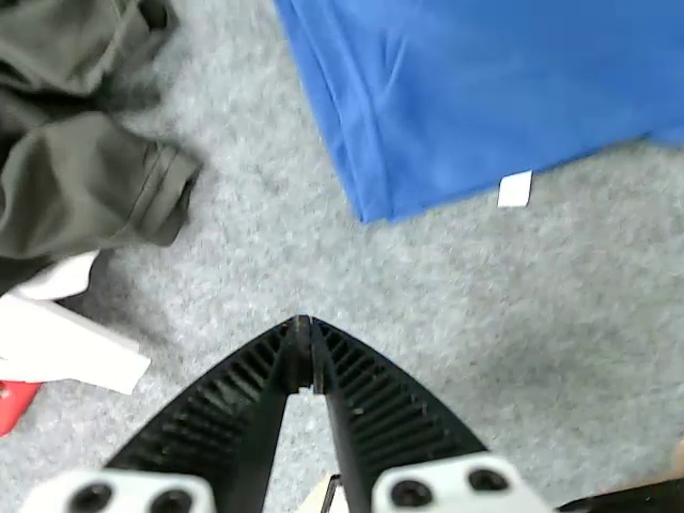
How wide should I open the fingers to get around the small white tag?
0.6 in
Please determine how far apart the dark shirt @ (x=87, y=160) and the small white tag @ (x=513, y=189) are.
7.7 in
